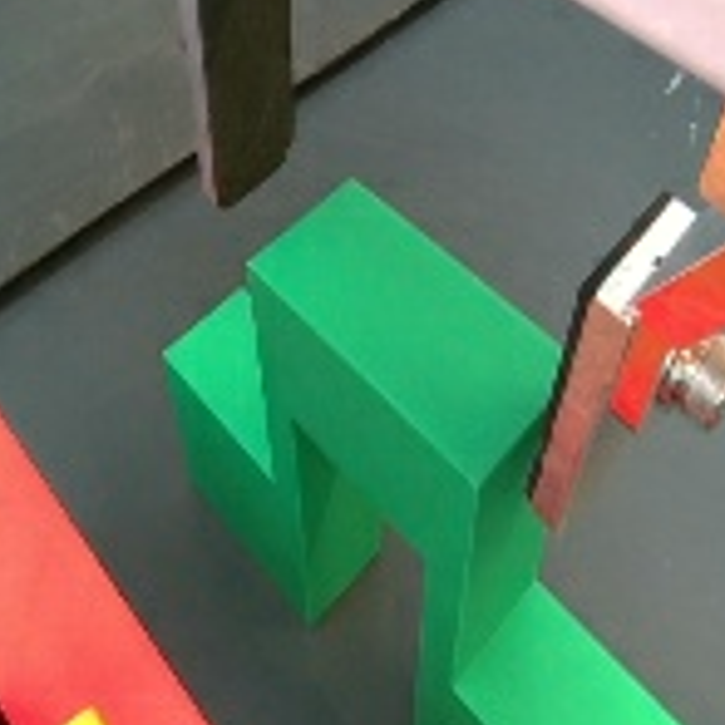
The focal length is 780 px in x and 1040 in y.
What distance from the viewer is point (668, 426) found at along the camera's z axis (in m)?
0.265

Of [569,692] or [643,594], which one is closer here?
[569,692]

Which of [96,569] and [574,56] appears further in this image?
[574,56]

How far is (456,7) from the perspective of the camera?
41.5 centimetres

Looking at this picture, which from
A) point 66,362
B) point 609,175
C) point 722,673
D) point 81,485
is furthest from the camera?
point 609,175

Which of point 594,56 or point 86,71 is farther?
point 594,56

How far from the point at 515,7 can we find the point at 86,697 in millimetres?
349

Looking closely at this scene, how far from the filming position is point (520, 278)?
305mm

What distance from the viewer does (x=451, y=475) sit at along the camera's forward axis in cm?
13.3

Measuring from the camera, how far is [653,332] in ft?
0.362

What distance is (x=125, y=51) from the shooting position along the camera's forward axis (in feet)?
1.058

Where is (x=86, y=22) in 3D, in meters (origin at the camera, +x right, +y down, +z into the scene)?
(-0.110, -0.101, 0.314)

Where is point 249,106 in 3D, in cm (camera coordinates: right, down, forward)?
(-2.5, -4.1, 17.1)

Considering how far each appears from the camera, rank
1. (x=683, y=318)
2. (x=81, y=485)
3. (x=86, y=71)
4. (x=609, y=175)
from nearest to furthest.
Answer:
(x=683, y=318), (x=81, y=485), (x=86, y=71), (x=609, y=175)

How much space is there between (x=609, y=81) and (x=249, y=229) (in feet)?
0.595

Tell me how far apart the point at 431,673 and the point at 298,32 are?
258 mm

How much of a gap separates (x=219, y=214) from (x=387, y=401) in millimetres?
206

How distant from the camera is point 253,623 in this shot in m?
0.225

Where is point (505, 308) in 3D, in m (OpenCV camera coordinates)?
(0.027, -0.008, 0.150)

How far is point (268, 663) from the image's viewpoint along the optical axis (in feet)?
0.718

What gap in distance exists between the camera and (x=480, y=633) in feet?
0.547

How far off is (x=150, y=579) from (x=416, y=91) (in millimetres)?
222

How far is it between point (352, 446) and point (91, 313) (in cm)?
17.6
